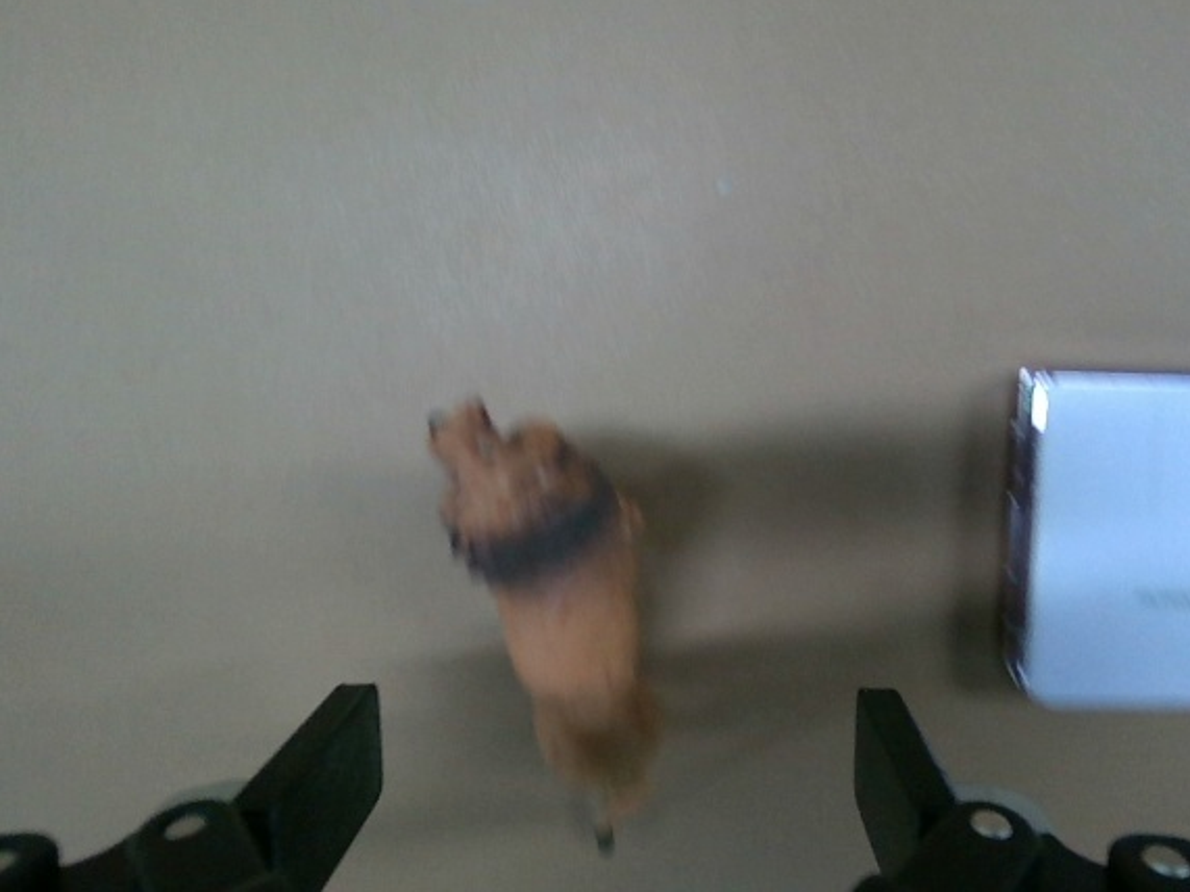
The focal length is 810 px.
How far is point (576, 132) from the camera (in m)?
0.209
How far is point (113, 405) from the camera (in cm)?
21.5
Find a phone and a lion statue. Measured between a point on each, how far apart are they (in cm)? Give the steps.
Phone: pixel (1174, 536), depth ≈ 20.9 cm
Lion statue: pixel (551, 611), depth ≈ 16.8 cm
Offset in the image plane ≈ 15.6 cm
Depth offset = 20.9 - 16.8 = 4.1 cm
Straight-line distance = sqrt(offset in the image plane^2 + depth offset^2) = sqrt(15.6^2 + 4.1^2) = 16.1 cm
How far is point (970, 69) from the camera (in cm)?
20.7
